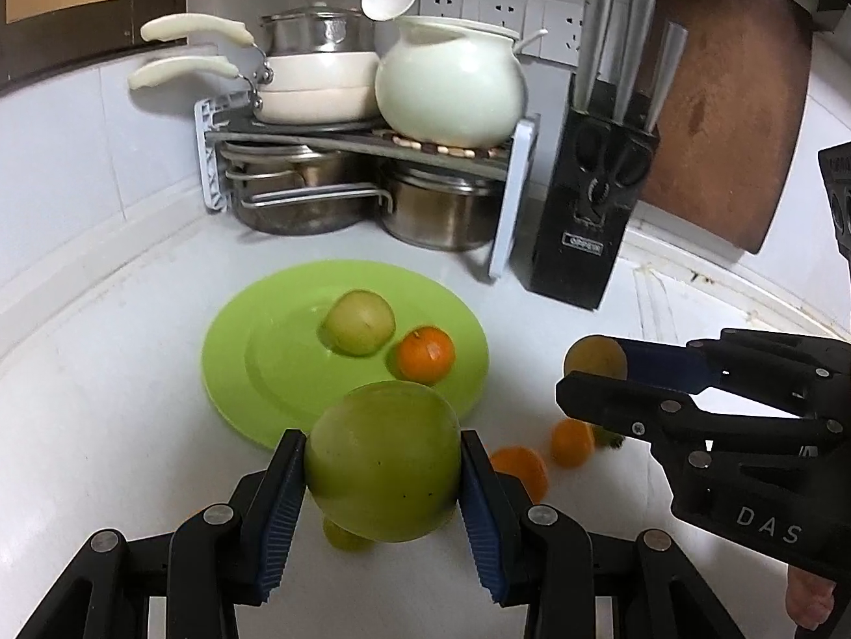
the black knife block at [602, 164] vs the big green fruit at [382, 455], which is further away I'd go with the black knife block.
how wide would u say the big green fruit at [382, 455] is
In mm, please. Looks like 43 millimetres.
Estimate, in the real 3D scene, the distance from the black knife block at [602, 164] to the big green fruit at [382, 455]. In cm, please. Roughly 32 centimetres in a straight line.
